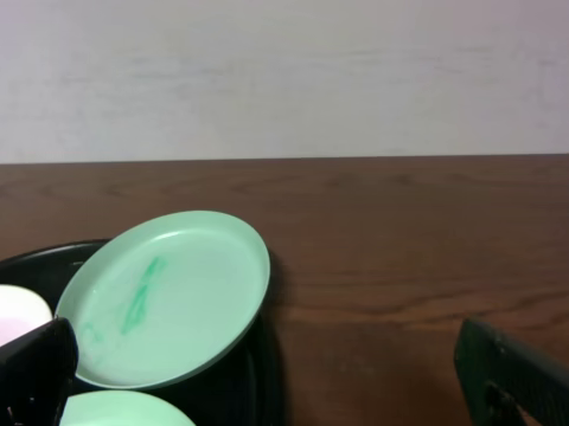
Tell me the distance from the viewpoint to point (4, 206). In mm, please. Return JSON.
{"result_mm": 526}

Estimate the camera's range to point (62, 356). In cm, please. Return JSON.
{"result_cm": 8.7}

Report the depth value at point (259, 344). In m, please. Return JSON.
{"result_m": 0.285}

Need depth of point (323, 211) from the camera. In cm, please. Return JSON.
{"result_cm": 47.7}

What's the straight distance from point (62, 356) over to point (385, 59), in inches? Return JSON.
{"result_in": 21.1}

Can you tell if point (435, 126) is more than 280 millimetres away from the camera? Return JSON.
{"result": true}

